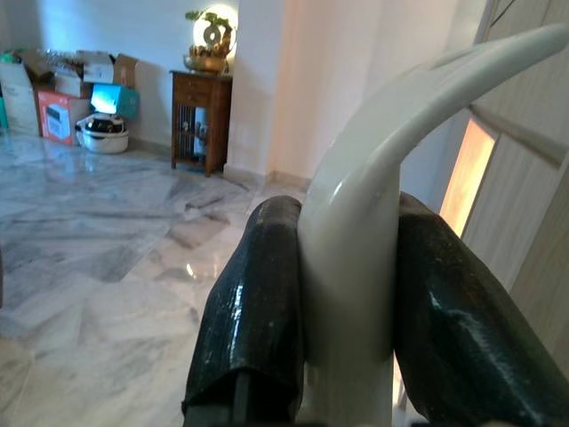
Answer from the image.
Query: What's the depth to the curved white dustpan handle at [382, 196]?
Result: About 6.4 centimetres from the camera.
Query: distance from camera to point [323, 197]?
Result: Depth: 6.6 centimetres.
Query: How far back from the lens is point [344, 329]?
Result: 7.0 centimetres, roughly.
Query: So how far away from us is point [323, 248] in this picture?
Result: 6.5 centimetres, roughly.
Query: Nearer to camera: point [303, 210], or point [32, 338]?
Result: point [303, 210]
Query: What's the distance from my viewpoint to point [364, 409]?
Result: The camera is 7.7 centimetres from point [364, 409].
